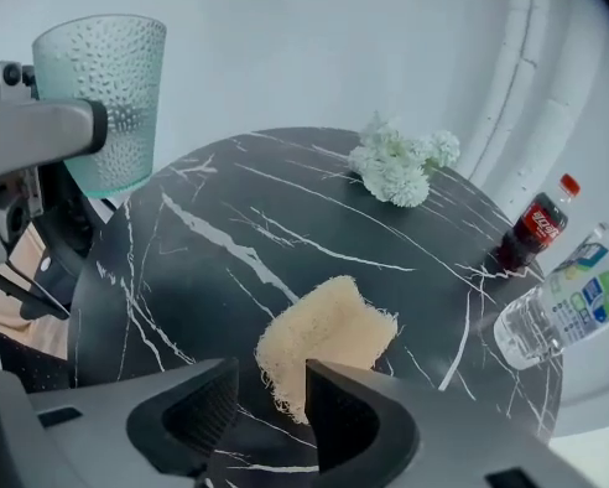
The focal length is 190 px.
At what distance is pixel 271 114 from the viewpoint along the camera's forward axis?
614 millimetres

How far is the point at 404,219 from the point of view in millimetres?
252

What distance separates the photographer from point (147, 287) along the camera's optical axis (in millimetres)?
142

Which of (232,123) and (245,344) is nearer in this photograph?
(245,344)

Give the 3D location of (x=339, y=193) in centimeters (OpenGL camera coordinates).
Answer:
(5.2, 7.3, -27.6)

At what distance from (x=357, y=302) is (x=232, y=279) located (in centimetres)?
11.1

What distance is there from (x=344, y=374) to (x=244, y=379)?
7.5cm

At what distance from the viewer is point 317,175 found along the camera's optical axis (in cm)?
31.0

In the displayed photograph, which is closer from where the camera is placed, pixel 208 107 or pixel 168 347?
pixel 168 347

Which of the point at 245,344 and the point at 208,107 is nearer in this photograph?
the point at 245,344

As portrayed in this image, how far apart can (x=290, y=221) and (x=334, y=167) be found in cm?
17.4

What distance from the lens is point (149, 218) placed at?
0.211 meters

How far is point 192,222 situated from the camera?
21.1 cm

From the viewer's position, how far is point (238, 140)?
16.60 inches

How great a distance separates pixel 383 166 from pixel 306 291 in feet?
0.706

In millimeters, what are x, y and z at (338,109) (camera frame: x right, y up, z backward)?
(137, 492, -632)

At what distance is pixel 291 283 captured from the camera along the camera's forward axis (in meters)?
0.167

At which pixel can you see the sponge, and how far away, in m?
(324, 331), 0.118 m
